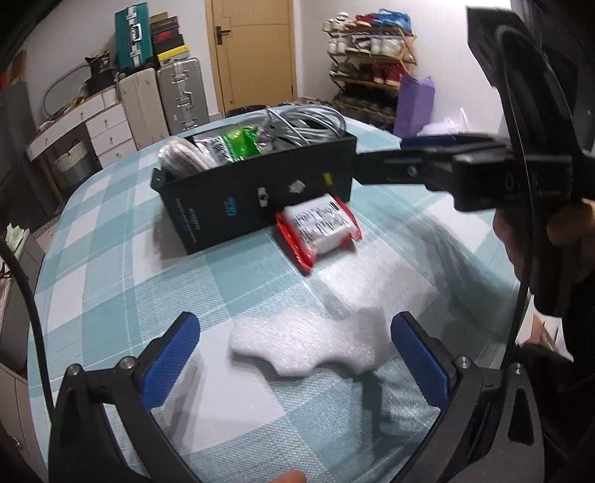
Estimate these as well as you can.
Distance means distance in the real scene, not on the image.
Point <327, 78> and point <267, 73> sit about 65.6cm from each other.
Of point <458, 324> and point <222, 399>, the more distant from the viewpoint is point <458, 324>.
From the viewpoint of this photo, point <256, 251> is 19.6cm away.
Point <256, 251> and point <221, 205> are 5.0cm apart.
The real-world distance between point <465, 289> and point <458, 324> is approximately 3.8cm.
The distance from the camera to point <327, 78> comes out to 182.1cm.
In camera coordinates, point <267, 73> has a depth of 192.1cm.
